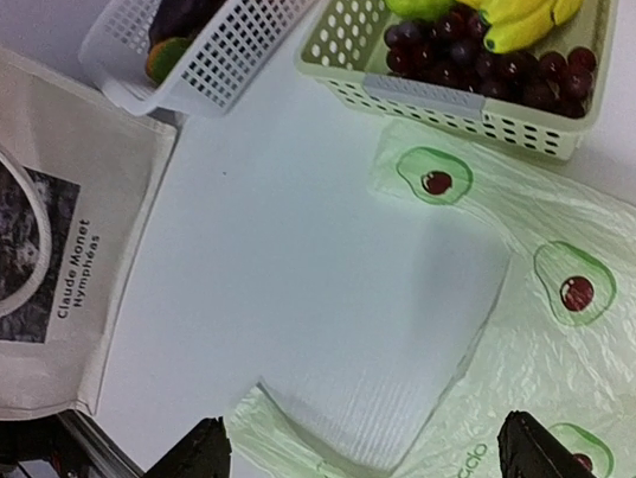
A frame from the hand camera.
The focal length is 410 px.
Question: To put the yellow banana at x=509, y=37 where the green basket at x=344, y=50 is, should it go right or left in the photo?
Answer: left

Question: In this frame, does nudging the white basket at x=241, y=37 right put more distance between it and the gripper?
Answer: No.

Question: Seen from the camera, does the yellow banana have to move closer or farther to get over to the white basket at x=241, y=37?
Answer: farther

